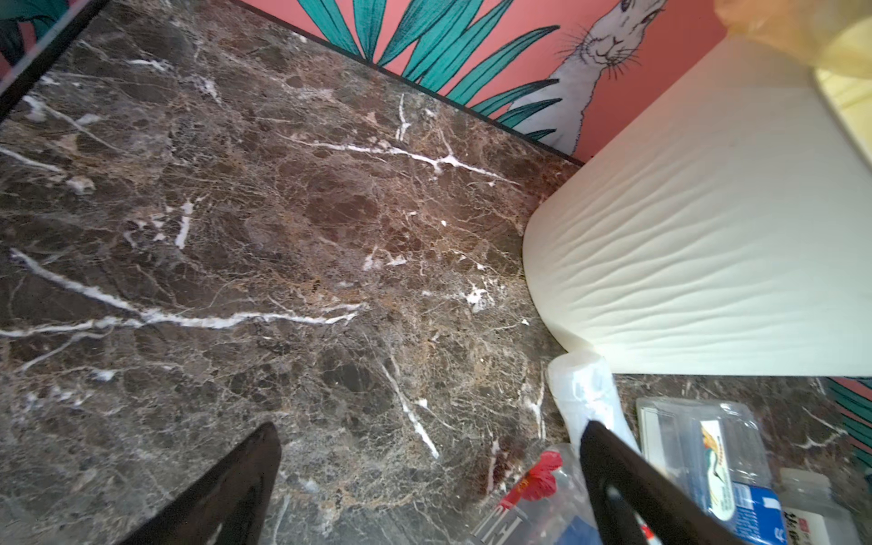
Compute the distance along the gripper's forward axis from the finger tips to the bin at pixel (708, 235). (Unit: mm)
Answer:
116 mm.
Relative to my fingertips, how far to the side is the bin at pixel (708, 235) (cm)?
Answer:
Right by 17.6 cm.
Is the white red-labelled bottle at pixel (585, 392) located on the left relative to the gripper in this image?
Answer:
No.
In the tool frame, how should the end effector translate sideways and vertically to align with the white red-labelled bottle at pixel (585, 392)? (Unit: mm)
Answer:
Right by 137 mm; down by 126 mm.
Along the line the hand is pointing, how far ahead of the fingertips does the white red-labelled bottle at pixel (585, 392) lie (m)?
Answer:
0.129 m.
